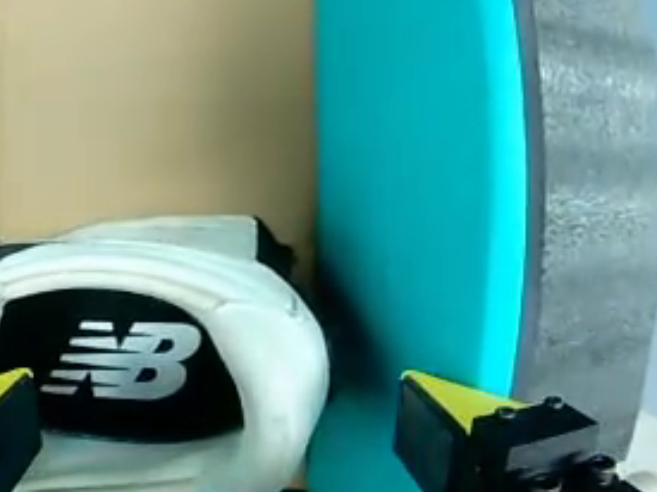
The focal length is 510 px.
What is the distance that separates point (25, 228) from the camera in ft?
0.627

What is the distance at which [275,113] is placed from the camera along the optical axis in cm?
21.4

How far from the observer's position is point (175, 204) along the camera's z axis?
207 mm

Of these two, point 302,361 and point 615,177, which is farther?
point 615,177

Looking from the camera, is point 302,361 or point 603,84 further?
point 603,84

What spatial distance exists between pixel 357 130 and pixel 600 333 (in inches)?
8.94

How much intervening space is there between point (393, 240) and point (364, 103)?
0.156ft

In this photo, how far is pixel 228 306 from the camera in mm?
119

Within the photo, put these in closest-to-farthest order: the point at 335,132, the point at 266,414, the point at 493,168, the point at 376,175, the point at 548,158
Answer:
the point at 493,168 → the point at 266,414 → the point at 376,175 → the point at 335,132 → the point at 548,158

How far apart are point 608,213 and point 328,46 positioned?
8.06 inches

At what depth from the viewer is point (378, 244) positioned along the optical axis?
0.157m

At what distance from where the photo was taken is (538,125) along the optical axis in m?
0.259

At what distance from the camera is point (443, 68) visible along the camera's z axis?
0.110m

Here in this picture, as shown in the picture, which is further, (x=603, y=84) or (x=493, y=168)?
(x=603, y=84)

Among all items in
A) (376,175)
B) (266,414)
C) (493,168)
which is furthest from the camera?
(376,175)

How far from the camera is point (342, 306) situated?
7.66 inches

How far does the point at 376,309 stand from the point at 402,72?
0.073 meters

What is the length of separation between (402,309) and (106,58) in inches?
6.33

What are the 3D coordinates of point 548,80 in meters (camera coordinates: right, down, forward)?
(0.130, -0.089, 0.260)

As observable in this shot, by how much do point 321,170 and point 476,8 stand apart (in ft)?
0.423

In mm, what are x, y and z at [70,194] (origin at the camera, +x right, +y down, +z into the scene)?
(-110, -21, 195)

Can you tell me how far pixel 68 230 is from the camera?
0.196m

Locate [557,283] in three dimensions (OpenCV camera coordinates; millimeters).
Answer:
(135, 24, 274)
